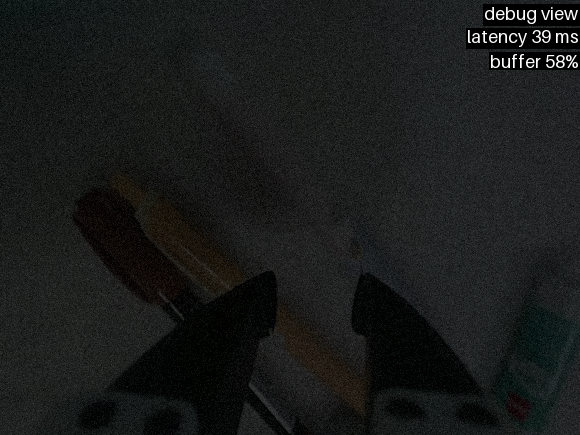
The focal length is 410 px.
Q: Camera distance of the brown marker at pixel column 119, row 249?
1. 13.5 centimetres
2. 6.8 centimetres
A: 1. 13.5 centimetres
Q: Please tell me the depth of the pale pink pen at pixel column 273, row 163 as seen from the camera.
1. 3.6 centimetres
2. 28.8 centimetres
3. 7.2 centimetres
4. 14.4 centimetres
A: 4. 14.4 centimetres
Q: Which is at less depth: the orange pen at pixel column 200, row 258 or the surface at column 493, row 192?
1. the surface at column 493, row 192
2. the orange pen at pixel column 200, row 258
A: 2. the orange pen at pixel column 200, row 258
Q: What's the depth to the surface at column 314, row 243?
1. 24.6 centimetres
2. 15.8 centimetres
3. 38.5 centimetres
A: 2. 15.8 centimetres
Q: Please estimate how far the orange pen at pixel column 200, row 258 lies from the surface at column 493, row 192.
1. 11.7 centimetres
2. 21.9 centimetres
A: 1. 11.7 centimetres
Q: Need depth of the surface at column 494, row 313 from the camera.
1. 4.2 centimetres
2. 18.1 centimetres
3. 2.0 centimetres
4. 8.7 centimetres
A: 2. 18.1 centimetres
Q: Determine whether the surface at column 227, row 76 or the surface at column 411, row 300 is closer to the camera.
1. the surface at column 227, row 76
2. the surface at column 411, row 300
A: 1. the surface at column 227, row 76
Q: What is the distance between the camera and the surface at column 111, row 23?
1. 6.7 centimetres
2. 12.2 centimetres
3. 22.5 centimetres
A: 2. 12.2 centimetres
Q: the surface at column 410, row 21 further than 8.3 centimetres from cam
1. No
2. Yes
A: 2. Yes
